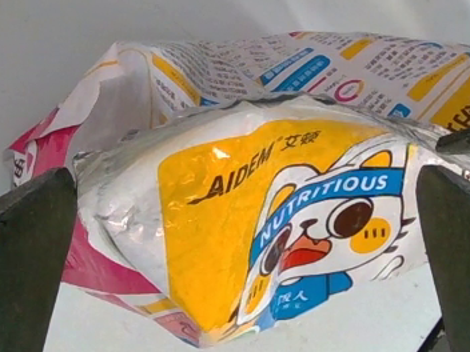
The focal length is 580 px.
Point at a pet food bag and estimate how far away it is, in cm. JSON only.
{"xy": [242, 147], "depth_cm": 19.0}
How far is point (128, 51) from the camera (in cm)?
24.3
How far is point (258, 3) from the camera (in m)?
0.497
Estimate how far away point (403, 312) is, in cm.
48.2
